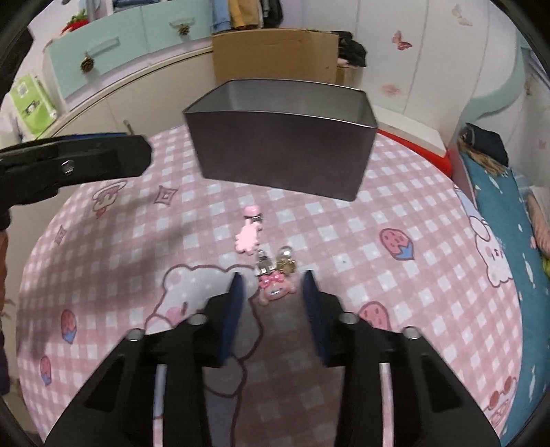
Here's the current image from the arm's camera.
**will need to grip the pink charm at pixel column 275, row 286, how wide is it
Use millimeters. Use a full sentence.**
A gripper closing on the pink charm at pixel column 275, row 286 needs an opening of about 19 mm.

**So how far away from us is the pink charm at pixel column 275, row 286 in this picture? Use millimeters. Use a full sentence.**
The estimated depth of the pink charm at pixel column 275, row 286 from the camera is 124 mm.

